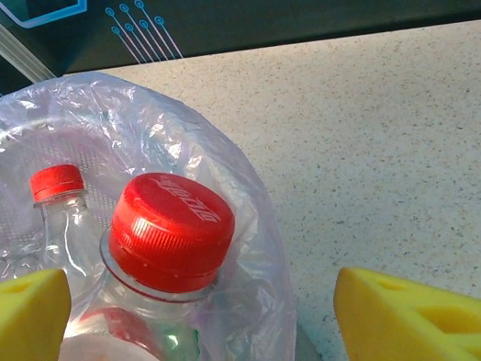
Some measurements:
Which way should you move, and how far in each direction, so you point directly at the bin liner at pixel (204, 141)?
Right by 0.1cm, then up by 2.4cm
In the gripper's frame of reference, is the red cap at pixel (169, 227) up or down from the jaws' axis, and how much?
Up by 1.9cm
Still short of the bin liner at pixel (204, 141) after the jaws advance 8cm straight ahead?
No
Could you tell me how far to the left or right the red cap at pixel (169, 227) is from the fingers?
Left by 0.8cm
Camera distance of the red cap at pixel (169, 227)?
8.5cm
